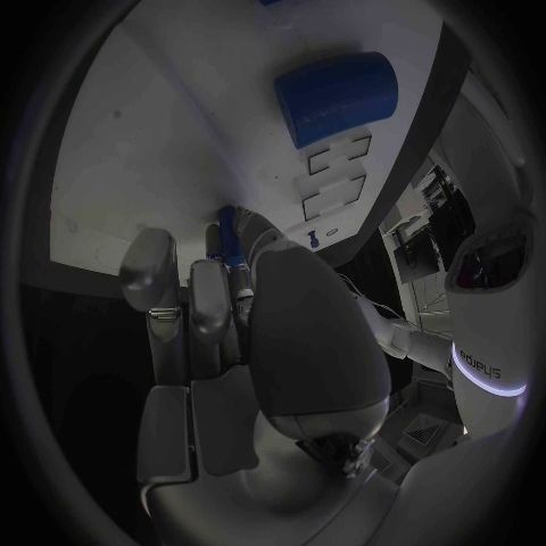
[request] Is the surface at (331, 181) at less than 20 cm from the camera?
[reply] Yes.
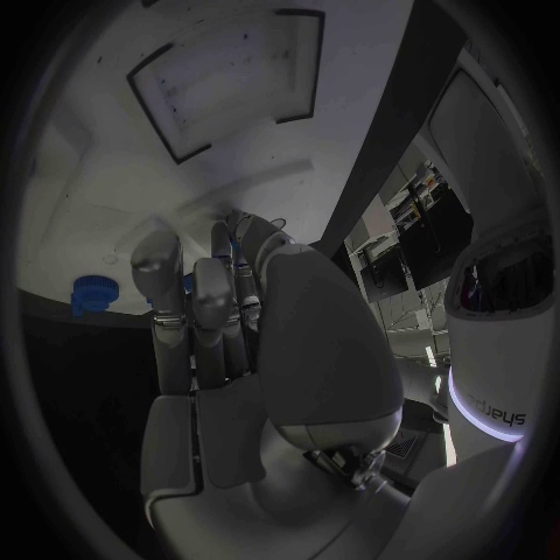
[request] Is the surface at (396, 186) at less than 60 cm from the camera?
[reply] No.
